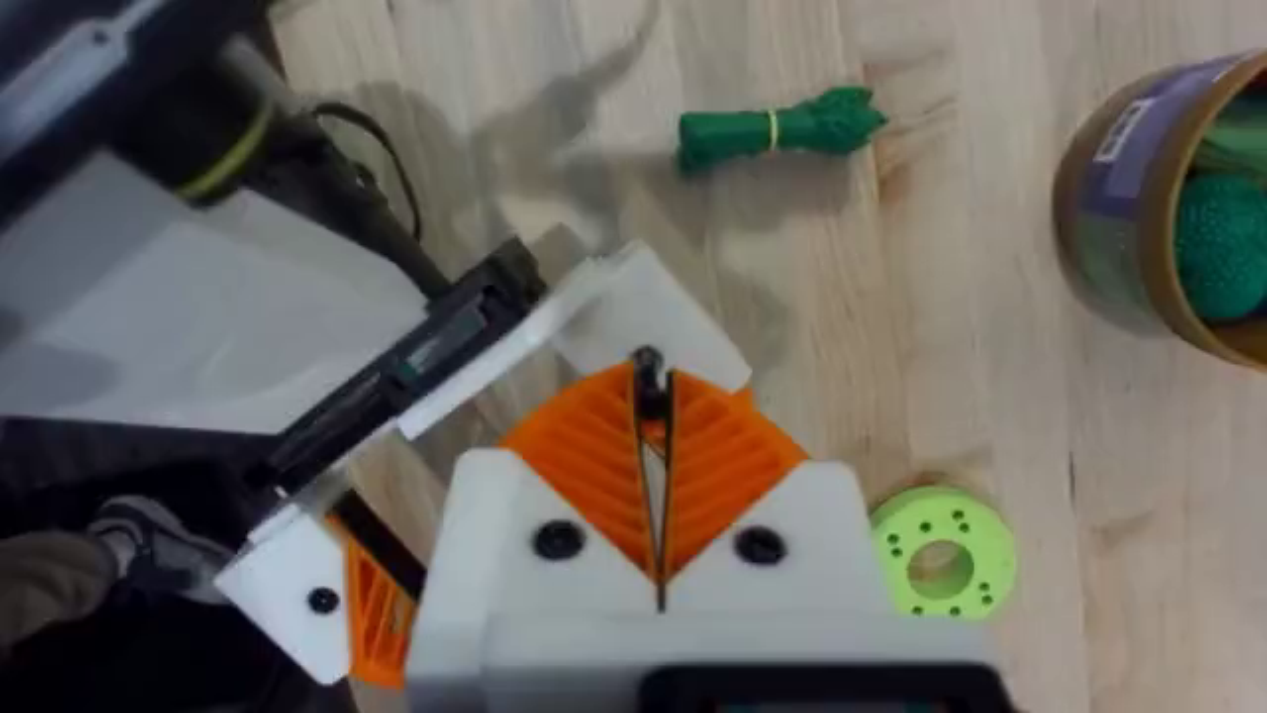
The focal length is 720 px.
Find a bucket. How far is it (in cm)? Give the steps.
Position in the image: (1129, 157)
Edges: (1160, 72), (1160, 329)
Size in the image = 329 − 72 = 257 px
Actual size ≈ 12.2 cm
Depth = focal length × actual size / size in the image = 720 × 12.2 / 257 = 34.2 cm
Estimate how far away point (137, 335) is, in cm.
13.6
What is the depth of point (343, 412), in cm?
20.6
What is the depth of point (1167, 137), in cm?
29.6
